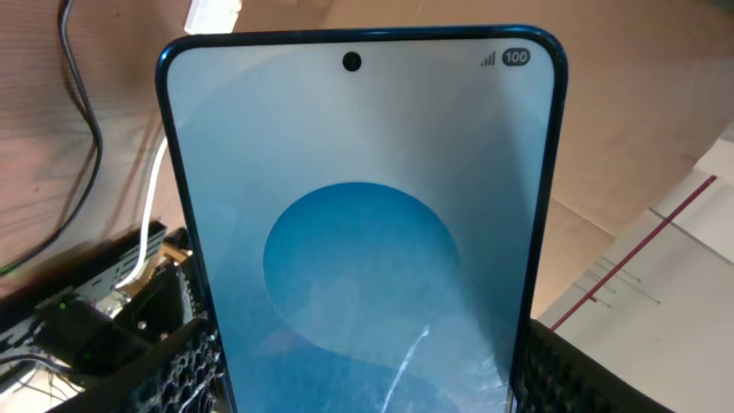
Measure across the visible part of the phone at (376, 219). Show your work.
True size ≈ 7.8 cm
Edge pixels: (186, 219), (544, 219)
Size in pixels = 544 − 186 = 358 px
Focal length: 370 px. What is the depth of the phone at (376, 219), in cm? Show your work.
Depth = focal length × true size ÷ size in pixels = 370 × 7.8 ÷ 358 = 8.1 cm
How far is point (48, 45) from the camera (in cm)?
28.5
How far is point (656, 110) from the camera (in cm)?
69.2
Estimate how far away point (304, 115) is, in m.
0.073
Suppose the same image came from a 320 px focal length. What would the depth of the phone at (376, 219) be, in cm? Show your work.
Depth = focal length × true size ÷ size in pixels = 320 × 7.8 ÷ 358 = 7.0 cm
